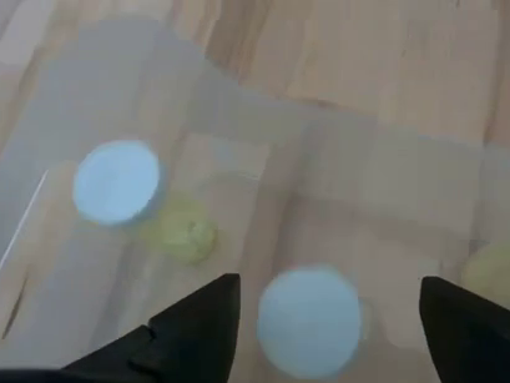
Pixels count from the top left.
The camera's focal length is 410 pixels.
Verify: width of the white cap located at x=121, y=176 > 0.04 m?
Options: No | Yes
No

